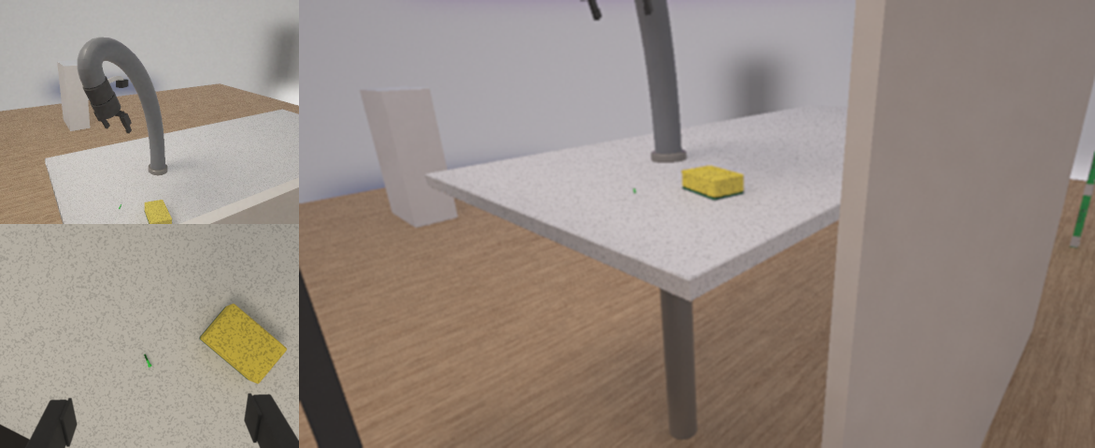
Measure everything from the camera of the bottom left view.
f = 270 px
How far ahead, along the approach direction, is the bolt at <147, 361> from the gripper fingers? ~26.5 centimetres
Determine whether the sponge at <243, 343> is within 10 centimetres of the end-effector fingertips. No
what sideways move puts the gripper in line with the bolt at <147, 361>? Left by 1.0 centimetres
